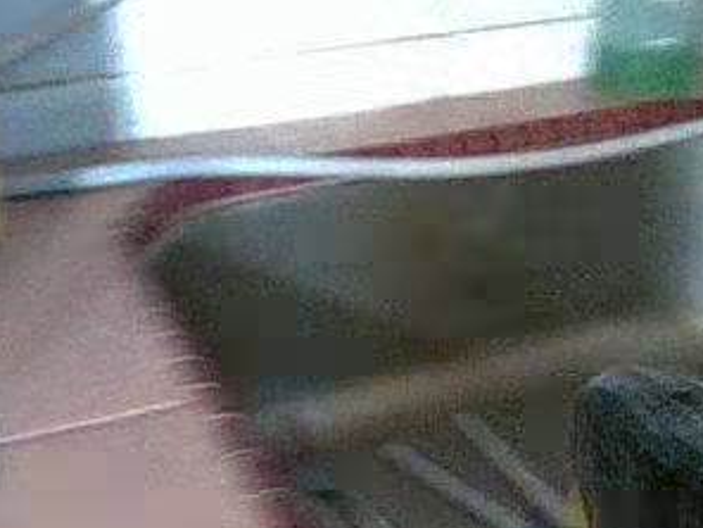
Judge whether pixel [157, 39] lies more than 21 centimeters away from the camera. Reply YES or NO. YES
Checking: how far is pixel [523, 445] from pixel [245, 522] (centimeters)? It's about 31.8 centimeters.
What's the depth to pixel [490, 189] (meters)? Close to 0.534 meters.
